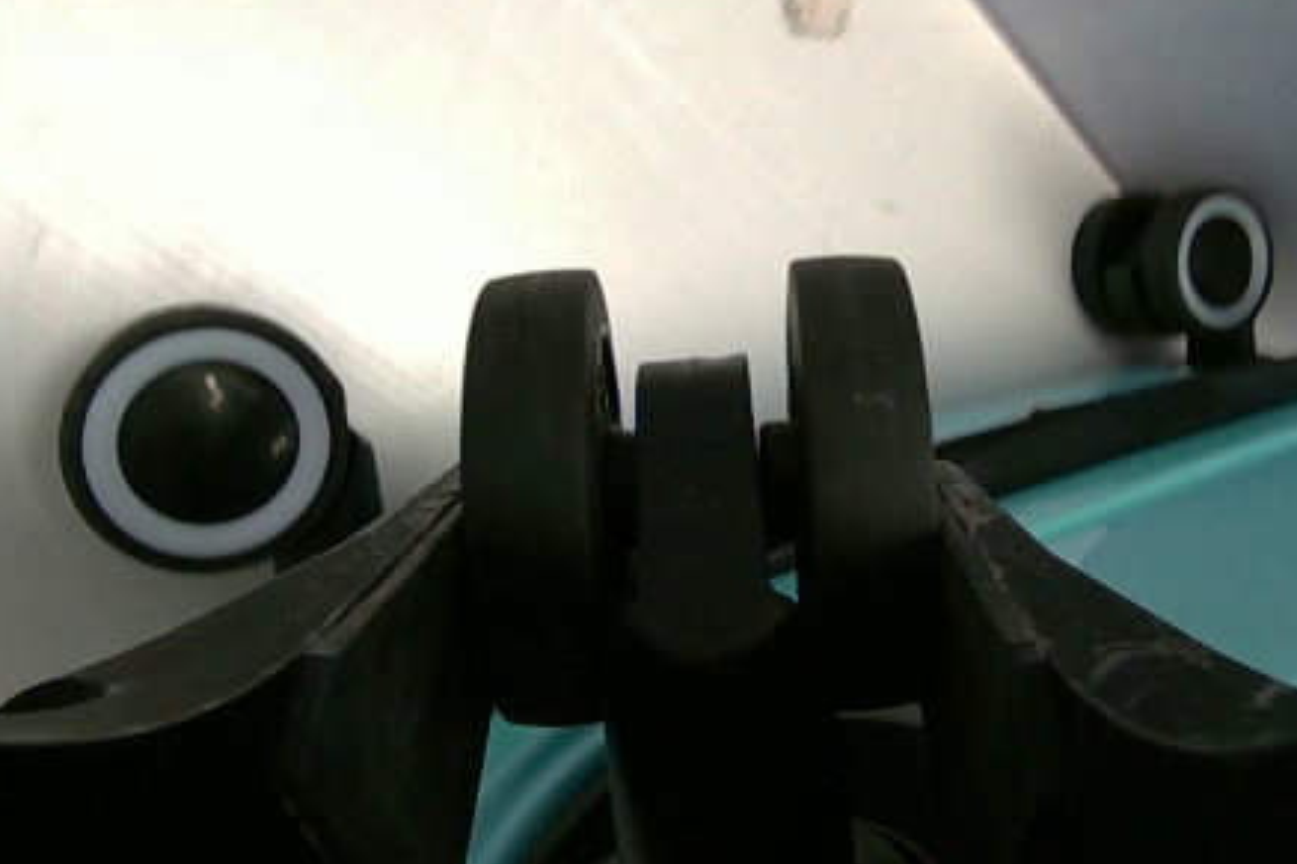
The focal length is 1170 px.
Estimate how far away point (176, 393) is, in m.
0.260
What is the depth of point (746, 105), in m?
0.352
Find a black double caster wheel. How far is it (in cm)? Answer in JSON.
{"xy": [1179, 265], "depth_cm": 39.8}
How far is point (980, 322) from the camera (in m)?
0.405
